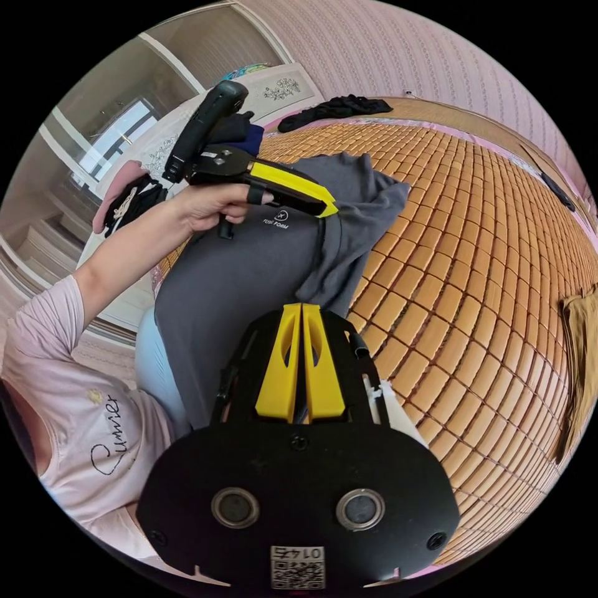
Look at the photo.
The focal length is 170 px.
Operator: Could you estimate how far the spot at (426, 212) is from the camera?
(A) 0.05 m (B) 0.18 m (C) 0.10 m
Robot: (B) 0.18 m
Operator: Could you estimate how far the spot at (245, 304) is from the camera?
(A) 0.49 m (B) 0.73 m (C) 0.22 m (D) 0.33 m
Robot: (C) 0.22 m
Operator: Could you estimate how far the spot at (354, 157) is from the camera?
(A) 0.13 m (B) 0.28 m (C) 0.06 m
Robot: (B) 0.28 m
Operator: Could you estimate how far the spot at (164, 313) is from the camera?
(A) 0.48 m (B) 0.31 m (C) 0.74 m
Robot: (B) 0.31 m
